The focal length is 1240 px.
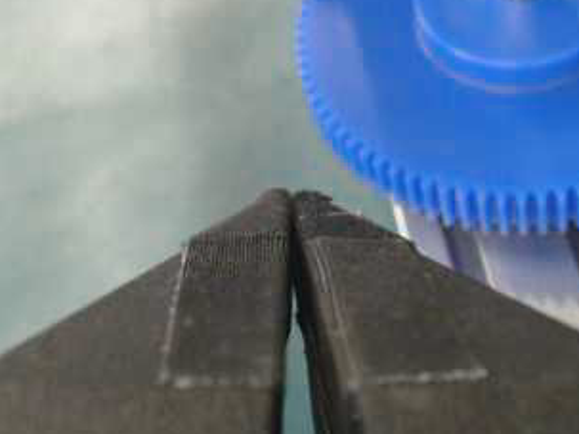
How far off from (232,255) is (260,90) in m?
0.31

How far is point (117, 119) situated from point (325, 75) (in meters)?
0.11

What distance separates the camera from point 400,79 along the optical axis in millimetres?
348

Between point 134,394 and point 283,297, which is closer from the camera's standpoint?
point 134,394

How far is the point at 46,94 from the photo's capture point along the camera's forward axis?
0.46 metres

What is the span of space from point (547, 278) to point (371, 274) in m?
0.24

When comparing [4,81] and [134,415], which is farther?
[4,81]

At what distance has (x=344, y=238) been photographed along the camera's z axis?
13.6 cm

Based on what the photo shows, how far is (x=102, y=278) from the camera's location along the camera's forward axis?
40.5 cm

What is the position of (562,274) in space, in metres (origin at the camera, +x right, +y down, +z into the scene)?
(0.077, 0.016, 0.351)

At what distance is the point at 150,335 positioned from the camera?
103 mm

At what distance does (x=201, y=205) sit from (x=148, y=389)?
32.2 cm

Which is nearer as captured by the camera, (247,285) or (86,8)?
(247,285)

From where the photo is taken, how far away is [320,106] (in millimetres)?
353

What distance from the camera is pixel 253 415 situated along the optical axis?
9.3 cm

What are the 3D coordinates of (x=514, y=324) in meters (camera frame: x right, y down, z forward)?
(0.019, 0.009, 0.107)

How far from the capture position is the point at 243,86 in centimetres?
43.8

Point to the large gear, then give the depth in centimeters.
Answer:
[534,37], 33.2 centimeters
